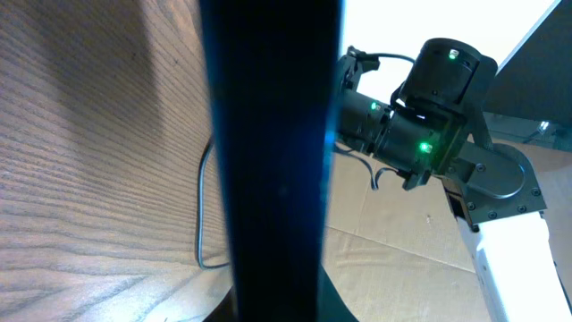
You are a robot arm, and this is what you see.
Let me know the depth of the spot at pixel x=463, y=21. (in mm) 528 millimeters.
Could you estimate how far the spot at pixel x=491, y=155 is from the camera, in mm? 231 millimeters.
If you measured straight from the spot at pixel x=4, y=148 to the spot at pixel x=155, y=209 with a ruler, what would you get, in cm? 11.9 centimeters.
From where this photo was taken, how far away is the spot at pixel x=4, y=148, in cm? 12.7 centimeters.
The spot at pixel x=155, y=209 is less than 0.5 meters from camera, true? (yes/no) Yes.
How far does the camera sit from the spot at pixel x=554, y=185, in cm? 78.4 centimeters.
